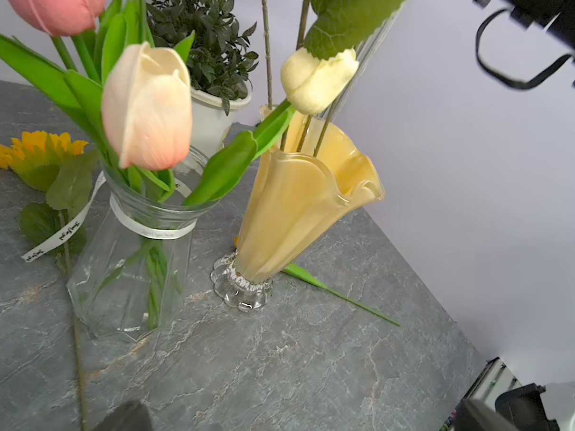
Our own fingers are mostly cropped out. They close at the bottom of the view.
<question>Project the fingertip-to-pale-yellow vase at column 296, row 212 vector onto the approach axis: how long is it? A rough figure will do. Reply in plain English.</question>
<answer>Approximately 23 cm.</answer>
